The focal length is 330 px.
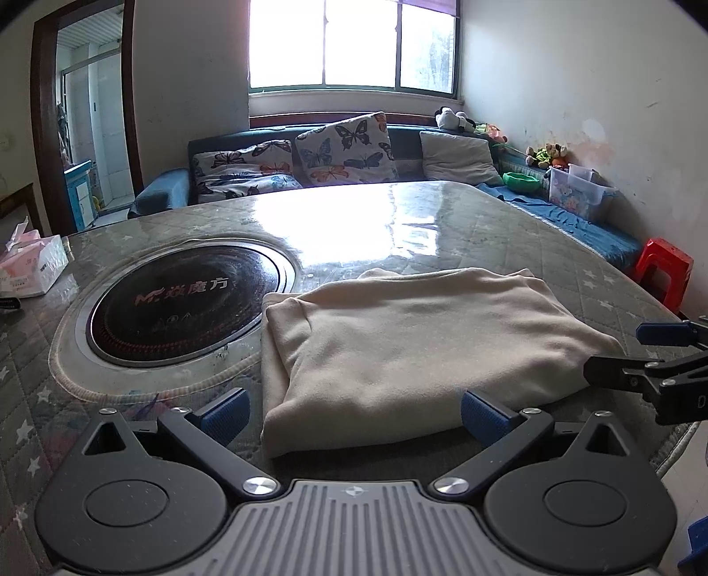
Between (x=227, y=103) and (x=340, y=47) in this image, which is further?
(x=340, y=47)

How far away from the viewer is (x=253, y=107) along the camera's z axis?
220.7 cm

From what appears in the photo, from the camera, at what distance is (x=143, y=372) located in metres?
0.224

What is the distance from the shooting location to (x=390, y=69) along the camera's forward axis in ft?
8.044

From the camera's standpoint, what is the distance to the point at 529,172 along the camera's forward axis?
201.0cm

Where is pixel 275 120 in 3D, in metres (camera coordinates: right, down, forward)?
(-0.608, -1.419, 2.082)

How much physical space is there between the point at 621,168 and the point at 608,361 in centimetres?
218.3

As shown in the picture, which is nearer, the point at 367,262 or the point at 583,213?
the point at 367,262

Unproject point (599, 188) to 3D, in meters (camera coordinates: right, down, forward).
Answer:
(1.452, -0.746, 1.468)

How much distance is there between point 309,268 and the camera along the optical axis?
1.174 feet

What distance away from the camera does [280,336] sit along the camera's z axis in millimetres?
235

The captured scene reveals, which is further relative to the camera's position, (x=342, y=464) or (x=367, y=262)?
(x=367, y=262)

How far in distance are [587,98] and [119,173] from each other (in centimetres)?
479.3

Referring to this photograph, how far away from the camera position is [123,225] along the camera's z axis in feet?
1.704

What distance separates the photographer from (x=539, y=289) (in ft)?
0.948

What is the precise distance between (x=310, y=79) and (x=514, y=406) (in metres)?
3.046

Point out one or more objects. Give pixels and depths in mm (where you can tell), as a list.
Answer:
- round black induction hob (182, 306): 305 mm
- quilted grey table cover (509, 239): 454 mm
- red stool (678, 278)
- cream garment (421, 341): 233 mm
- tissue pack (31, 270)

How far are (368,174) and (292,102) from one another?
1.122 m
